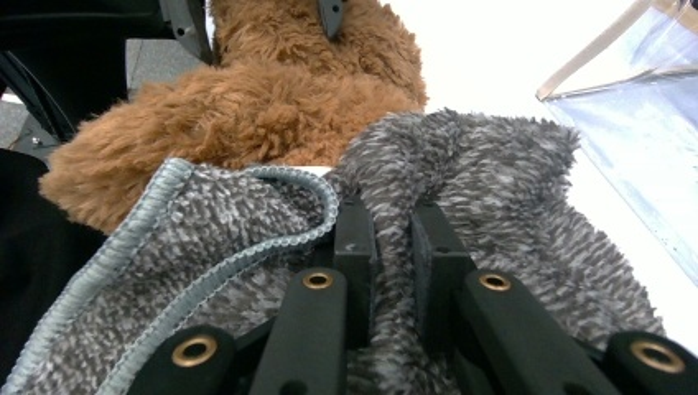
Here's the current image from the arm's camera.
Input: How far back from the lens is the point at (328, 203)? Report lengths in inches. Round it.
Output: Around 4 inches.
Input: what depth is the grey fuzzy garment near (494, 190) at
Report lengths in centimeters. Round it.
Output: Around 11 centimeters.
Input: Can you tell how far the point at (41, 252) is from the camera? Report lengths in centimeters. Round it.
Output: Around 25 centimeters.
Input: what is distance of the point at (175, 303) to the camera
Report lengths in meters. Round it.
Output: Around 0.08 meters.
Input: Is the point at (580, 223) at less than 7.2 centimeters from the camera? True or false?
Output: False.
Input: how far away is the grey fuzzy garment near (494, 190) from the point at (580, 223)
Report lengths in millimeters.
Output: Around 28 millimeters.
